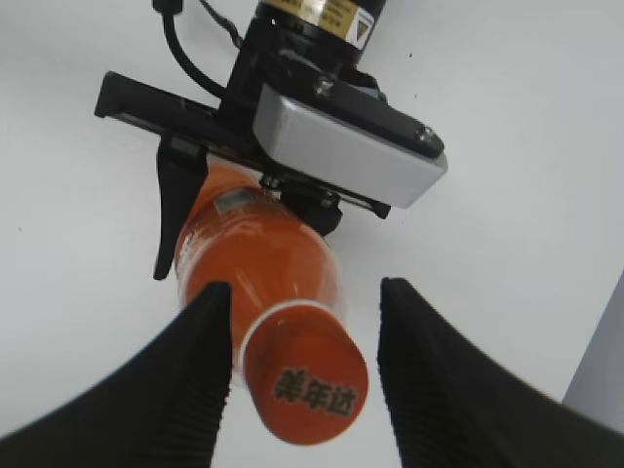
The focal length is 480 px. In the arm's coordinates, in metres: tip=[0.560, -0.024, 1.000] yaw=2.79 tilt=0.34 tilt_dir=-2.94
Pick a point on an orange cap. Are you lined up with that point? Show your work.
Orange cap: at (307, 385)
Going straight down, the gripper lands at: (309, 317)
Gap right in the image ≈ -0.007 m
Gap up in the image ≈ -0.006 m
Image right, in the arm's axes = (cos(yaw), sin(yaw)) = (cos(2.79), sin(2.79)) = (-0.939, 0.344)
Image up, in the arm's axes = (-sin(yaw), cos(yaw)) = (-0.344, -0.939)
Move = gap right · image right + gap up · image up = -0.007 · (-0.939, 0.344) + (-0.006) · (-0.344, -0.939) = (0.009, 0.003) m
Goal = tip + move = (0.560, -0.024) + (0.009, 0.003) = (0.569, -0.021) m
Length of the move = √(0.009² + 0.003²) = 0.009 m
Lined up (within 0.02 m)? 0.009 < 0.02, so yes
